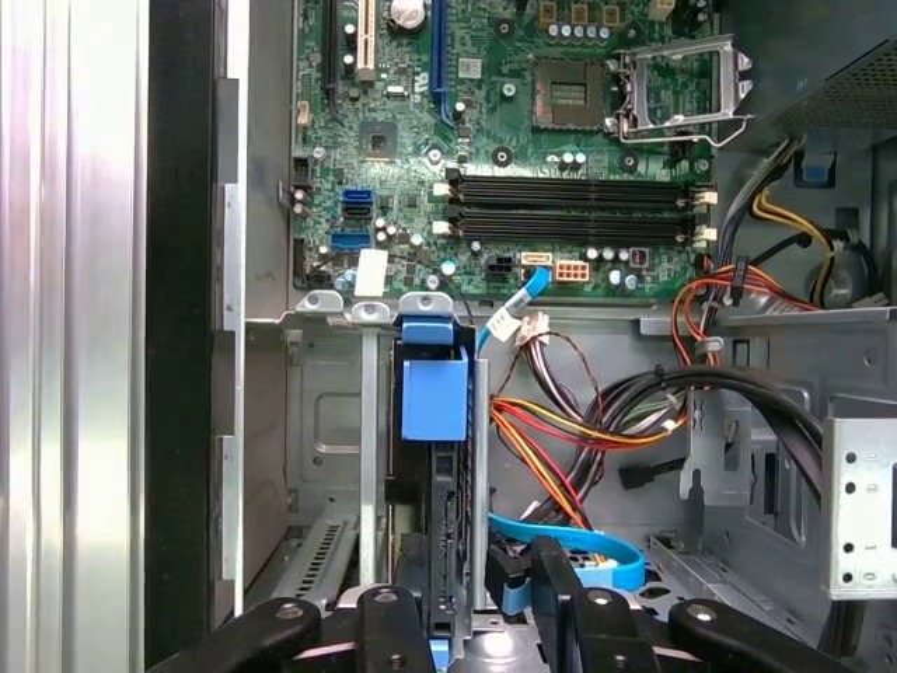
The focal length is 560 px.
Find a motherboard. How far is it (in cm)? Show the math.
Position in the image: (459, 147)
Edges: (293, 146), (711, 150)
Span in pixels = √((711 − 293)² + (150 − 146)²) = 418 px
Physical span ≈ 24.2 cm
Distance from the camera = focal length × physical span ÷ span in pixels = 560 × 24.2 ÷ 418 = 32.4 cm
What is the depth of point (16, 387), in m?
0.329
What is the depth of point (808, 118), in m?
0.286
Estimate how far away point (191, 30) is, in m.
0.159
